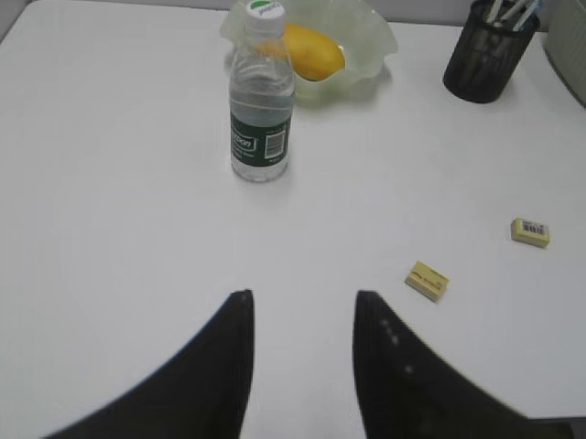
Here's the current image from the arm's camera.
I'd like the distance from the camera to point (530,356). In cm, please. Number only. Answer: 36.9
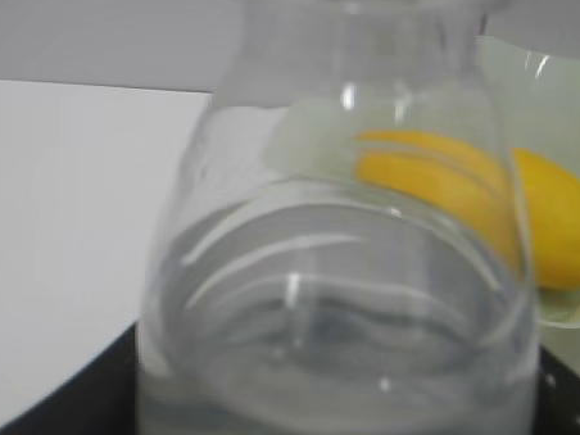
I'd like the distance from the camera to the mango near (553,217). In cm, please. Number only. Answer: 26.1
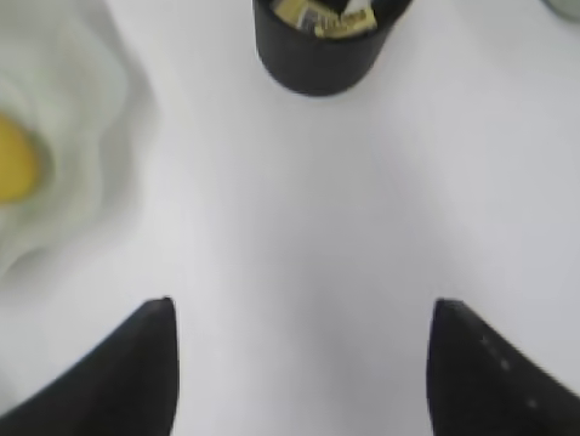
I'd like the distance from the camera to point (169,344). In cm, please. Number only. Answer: 11.2
